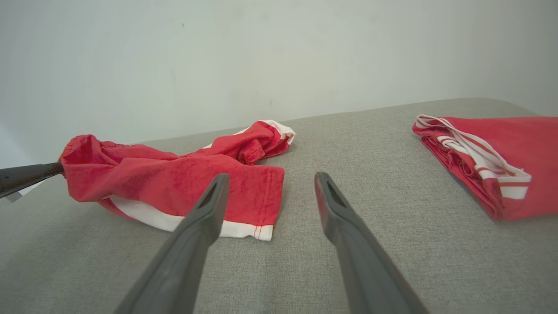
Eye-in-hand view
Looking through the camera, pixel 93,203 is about 31.3 centimeters away.
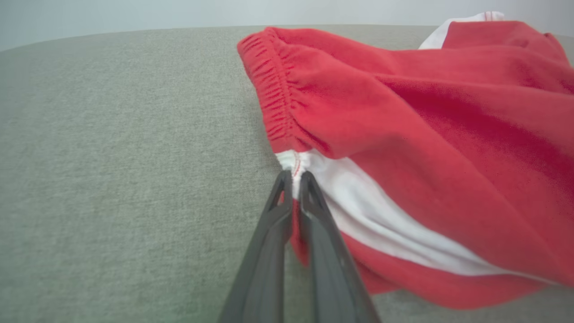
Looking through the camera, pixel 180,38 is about 22.5 centimeters away.
